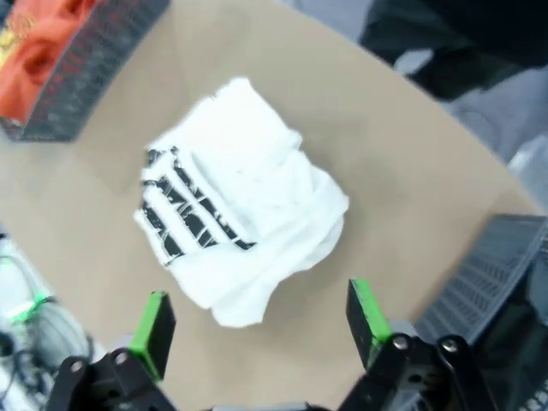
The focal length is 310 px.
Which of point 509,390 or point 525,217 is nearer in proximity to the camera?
point 509,390

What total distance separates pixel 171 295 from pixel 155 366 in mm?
324

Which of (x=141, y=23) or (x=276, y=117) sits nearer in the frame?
(x=276, y=117)

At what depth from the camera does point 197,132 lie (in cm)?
33.4

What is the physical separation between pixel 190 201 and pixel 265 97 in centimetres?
15.9

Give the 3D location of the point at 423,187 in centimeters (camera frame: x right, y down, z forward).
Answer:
(18.2, -3.2, 34.9)

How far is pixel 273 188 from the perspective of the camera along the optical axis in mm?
325

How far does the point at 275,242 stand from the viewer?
12.84 inches

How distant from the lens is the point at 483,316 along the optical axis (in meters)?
0.237

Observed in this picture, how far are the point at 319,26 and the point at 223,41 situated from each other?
129 millimetres

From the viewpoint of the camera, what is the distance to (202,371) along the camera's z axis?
0.413m

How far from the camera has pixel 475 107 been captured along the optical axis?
1.097m

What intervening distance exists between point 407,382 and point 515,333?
275mm

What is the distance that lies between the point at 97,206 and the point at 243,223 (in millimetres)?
250

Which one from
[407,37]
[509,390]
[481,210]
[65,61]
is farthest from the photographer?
[407,37]

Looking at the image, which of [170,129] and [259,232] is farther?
[170,129]

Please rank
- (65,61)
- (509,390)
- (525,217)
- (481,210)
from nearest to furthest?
(509,390) < (525,217) < (65,61) < (481,210)

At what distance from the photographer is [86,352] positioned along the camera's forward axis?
0.612 meters

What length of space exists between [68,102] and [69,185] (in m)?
0.139

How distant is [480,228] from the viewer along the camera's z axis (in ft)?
1.118

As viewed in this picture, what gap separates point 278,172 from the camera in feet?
1.068

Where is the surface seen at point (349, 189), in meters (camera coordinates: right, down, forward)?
(0.090, -0.028, 0.362)

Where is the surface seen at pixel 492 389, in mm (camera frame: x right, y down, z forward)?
(225, 180, 224)
